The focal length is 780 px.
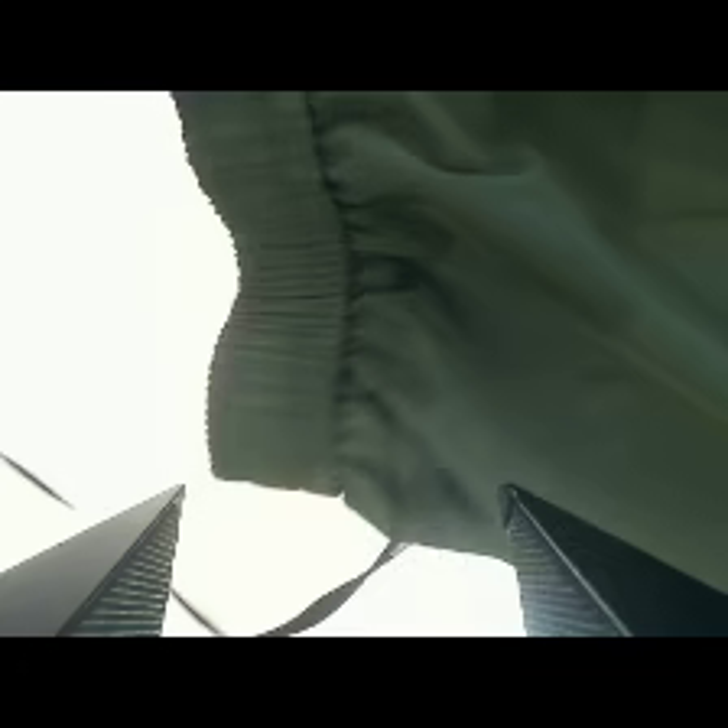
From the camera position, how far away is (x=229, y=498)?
0.302 m

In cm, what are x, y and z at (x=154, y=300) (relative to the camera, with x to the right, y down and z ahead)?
(-6.9, -2.8, 29.0)

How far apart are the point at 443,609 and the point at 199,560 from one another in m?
0.097

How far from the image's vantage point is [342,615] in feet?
0.987

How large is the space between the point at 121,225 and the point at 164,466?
0.094 metres

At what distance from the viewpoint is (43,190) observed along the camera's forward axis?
0.944ft

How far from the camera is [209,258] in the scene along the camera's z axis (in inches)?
11.01

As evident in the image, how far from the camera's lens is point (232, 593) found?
1.014ft

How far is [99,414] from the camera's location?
0.308 meters

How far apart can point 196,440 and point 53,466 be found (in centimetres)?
6.5

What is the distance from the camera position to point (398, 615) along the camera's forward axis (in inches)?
11.64

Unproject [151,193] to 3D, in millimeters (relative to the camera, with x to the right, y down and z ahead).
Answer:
(-67, -66, 279)

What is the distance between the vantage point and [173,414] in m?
0.301

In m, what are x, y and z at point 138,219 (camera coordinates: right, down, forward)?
(-0.073, -0.057, 0.283)

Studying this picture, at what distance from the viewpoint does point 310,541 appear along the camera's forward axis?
0.298 meters

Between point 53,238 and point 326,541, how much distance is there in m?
0.153

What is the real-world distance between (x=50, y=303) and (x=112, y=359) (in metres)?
0.031

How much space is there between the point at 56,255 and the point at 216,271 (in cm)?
6.4
